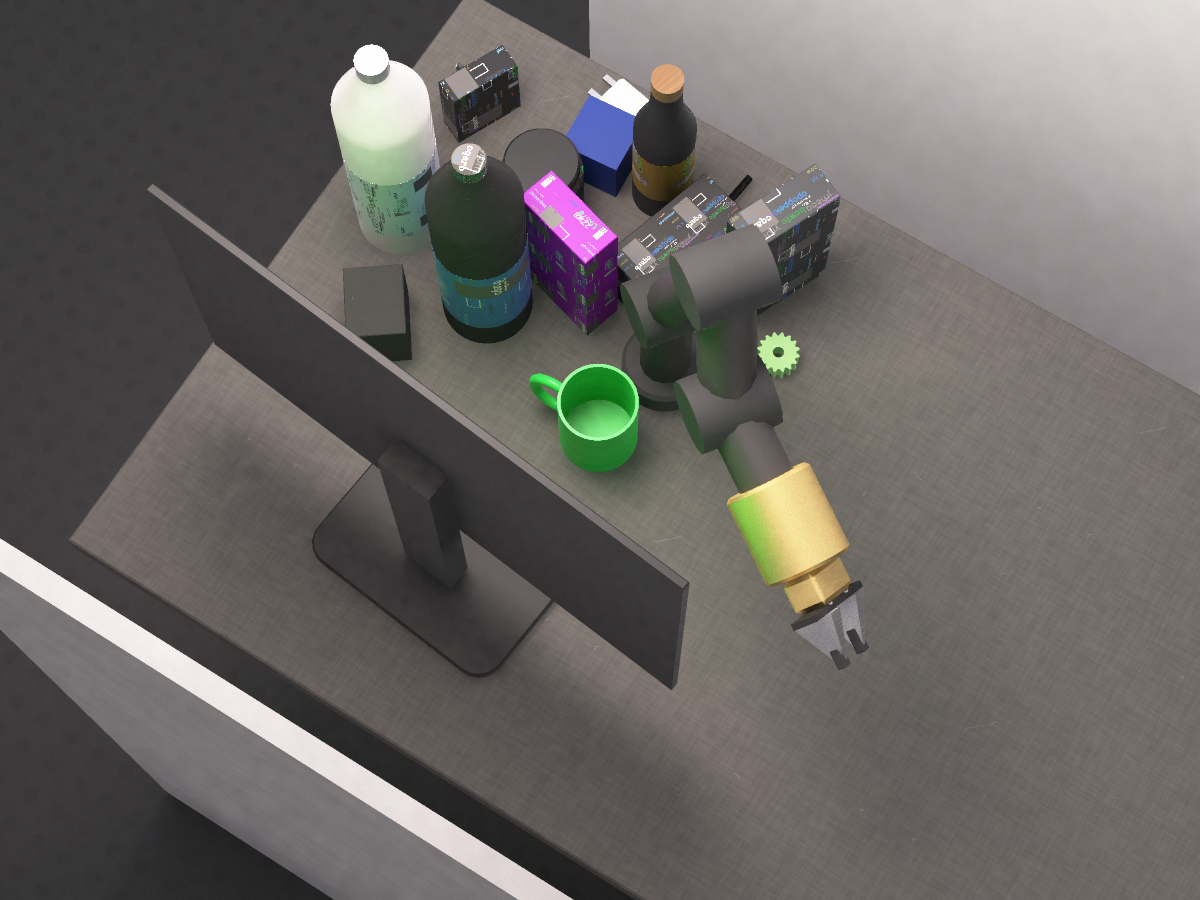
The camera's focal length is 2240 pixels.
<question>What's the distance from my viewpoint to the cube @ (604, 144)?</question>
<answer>Roughly 2.18 m.</answer>
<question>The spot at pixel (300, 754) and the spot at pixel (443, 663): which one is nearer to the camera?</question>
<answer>The spot at pixel (300, 754) is nearer the lens.</answer>
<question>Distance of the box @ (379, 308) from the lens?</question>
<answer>It's roughly 2.12 m from the lens.</answer>
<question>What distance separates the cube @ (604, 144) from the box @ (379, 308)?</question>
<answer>I'd say 0.28 m.</answer>
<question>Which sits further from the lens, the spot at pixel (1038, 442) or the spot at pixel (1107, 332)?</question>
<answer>I'd go with the spot at pixel (1107, 332).</answer>
